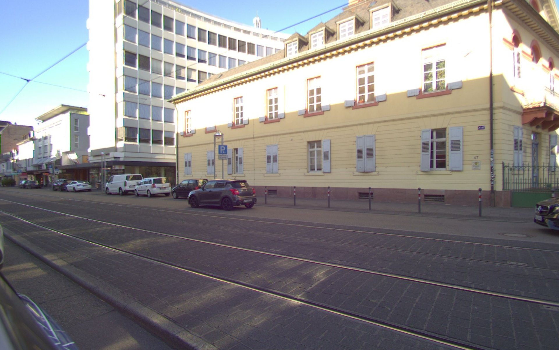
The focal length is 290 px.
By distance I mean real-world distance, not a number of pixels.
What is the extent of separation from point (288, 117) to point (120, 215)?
12380mm

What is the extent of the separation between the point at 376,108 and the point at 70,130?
175 ft

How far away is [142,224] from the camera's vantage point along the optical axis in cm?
905

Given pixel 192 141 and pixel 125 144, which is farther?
pixel 125 144

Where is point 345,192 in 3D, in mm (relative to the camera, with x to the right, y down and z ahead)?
(4198, 1037, 17338)

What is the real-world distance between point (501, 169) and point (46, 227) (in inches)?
685

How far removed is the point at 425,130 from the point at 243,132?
42.8 feet

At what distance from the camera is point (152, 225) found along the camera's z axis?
29.0 ft

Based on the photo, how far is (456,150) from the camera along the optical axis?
44.9ft

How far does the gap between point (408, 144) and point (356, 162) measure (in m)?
2.97

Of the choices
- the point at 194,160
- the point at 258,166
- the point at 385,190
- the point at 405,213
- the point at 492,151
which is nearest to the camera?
the point at 405,213

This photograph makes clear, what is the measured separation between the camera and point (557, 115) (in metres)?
14.7

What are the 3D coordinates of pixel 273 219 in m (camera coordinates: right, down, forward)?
(-0.05, 1.50, 9.93)

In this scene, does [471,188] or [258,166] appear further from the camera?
[258,166]

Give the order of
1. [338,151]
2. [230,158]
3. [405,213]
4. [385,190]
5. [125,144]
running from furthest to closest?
[125,144], [230,158], [338,151], [385,190], [405,213]

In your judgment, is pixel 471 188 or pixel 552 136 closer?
pixel 471 188

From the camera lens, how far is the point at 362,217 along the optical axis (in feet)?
35.5

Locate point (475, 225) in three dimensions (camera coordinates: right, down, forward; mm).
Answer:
(5946, 1500, 8645)

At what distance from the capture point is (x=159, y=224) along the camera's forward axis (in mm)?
8878

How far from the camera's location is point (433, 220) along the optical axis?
9.80 meters

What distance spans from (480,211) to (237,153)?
56.0 feet

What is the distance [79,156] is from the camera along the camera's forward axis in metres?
50.9

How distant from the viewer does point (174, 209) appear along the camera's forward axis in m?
14.9
